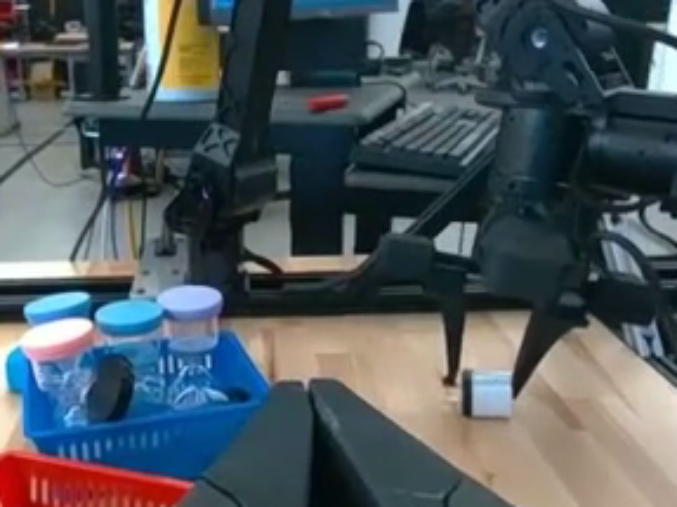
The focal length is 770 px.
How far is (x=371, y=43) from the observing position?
1.345 m

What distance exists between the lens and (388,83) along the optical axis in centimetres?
136.1

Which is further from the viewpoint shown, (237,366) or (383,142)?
(383,142)

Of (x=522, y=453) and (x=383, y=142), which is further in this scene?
(x=383, y=142)

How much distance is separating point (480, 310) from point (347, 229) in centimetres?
35.1

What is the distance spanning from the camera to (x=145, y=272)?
77.4 centimetres

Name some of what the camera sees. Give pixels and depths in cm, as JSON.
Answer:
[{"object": "block", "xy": [487, 394], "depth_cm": 57.2}]

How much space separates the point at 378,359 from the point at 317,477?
1.893 ft

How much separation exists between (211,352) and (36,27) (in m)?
4.981

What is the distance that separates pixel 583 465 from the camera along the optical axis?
0.519 meters

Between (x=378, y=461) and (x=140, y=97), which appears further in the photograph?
(x=140, y=97)

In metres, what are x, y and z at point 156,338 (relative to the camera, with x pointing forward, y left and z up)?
(0.472, 0.115, -0.054)

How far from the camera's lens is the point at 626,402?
0.603m

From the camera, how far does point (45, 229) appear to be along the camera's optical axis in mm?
3626

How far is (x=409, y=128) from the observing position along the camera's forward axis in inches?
45.51

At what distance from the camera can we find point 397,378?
0.625 meters

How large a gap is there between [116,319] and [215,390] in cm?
8.9

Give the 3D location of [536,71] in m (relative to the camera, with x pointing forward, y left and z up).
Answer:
(0.509, -0.124, 0.115)
